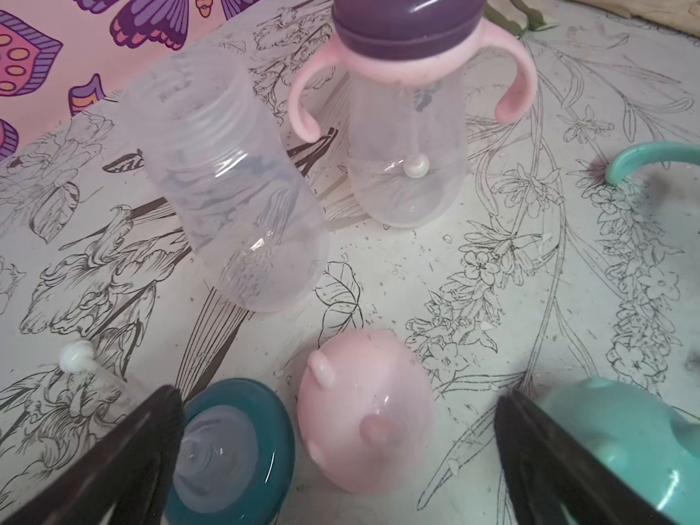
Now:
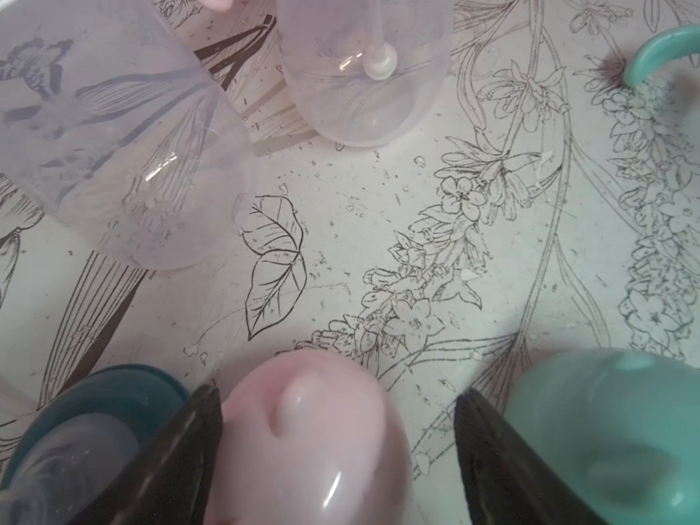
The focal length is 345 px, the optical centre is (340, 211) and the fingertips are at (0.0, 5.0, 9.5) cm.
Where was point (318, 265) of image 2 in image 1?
[371, 315]
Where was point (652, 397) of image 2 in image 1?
[607, 404]
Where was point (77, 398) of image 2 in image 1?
[213, 395]
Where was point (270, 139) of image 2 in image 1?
[334, 220]
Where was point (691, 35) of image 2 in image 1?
[651, 149]
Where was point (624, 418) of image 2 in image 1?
[587, 417]
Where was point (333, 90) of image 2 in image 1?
[382, 183]
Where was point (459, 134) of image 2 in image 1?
[477, 218]
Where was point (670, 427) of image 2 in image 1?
[616, 421]
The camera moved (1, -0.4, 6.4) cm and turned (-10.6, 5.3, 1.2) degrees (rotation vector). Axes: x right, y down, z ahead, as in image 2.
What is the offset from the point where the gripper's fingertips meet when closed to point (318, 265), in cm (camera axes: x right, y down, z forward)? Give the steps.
In image 1: (371, 315)
Lens distortion: small
Without the rotation = (371, 315) rotated by (10.6, -5.3, -1.2) degrees = (340, 248)
Parallax in x = 340 − 318 = 22 px
Pixels from centre = 340 − 340 = 0 px
Depth = (focal length × move right − pixels from centre × move ahead) ÷ parallax = (345 × 1 − 0 × 6.4) ÷ 22 = (345 − 0) ÷ 22 = 345 ÷ 22 = 15.7 cm
Right of the camera ≈ -1.0 cm
Down from the camera ≈ 2.3 cm
From the fingertips = (right, down, depth) − fingertips = (-1.0, 2.3, 15.7) − (0.0, 5.0, 9.5) = (-1.0, -2.7, 6.2) cm
Is that point where the fingertips would close? no
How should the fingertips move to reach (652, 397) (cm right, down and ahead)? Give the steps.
In image 1: (607, 404)
Lens distortion: small
Without the rotation = (607, 404) rotated by (10.6, -5.3, -1.2) degrees = (545, 314)
Parallax in x = 545 − 652 = -107 px
Pixels from centre = 545 − 340 = 205 px
Depth = (focal length × move right − pixels from centre × move ahead) ÷ parallax = (345 × 1 − 205 × 6.4) ÷ (-107) = (345 − 1312) ÷ (-107) = -967 ÷ (-107) = 9.0 cm
Right of the camera ≈ 8.2 cm
Down from the camera ≈ 4.6 cm
From the fingertips = (right, down, depth) − fingertips = (8.2, 4.6, 9.0) − (0.0, 5.0, 9.5) = (8.2, -0.4, -0.5) cm
Is that point where the fingertips would close? no
